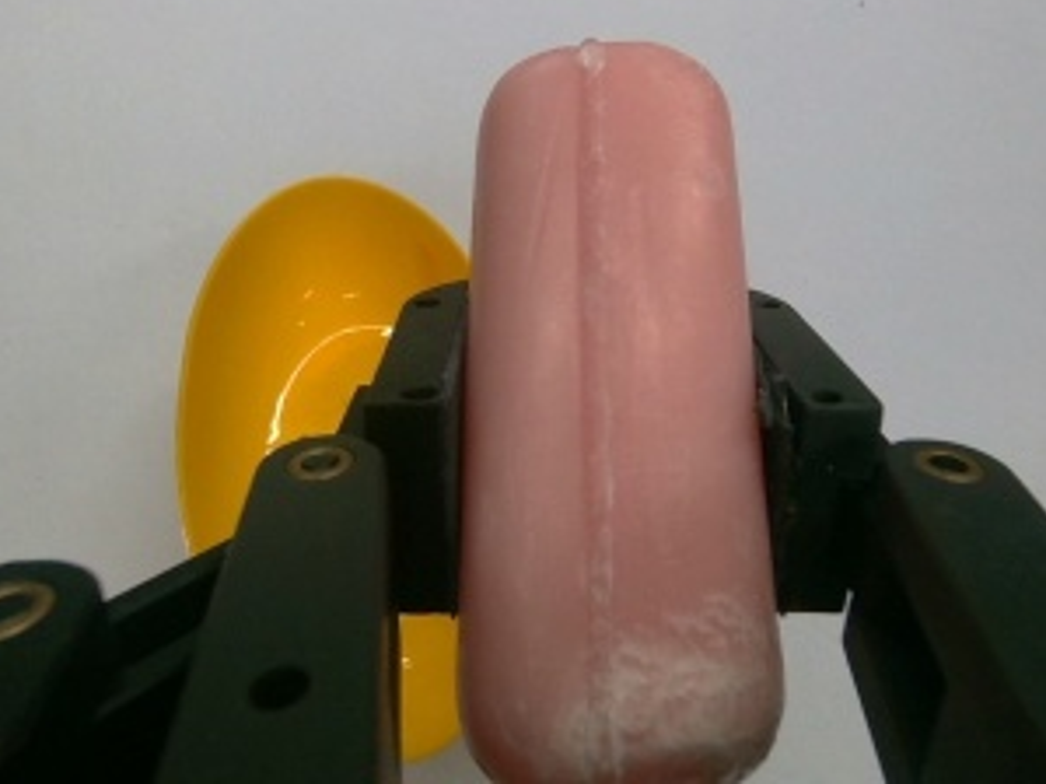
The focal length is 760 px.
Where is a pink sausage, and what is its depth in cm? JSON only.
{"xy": [620, 673], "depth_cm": 7.1}
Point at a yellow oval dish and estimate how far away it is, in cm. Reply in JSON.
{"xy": [337, 250], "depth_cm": 18.7}
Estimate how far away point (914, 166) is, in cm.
27.8
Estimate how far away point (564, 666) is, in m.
0.071
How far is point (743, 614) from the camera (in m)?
0.075
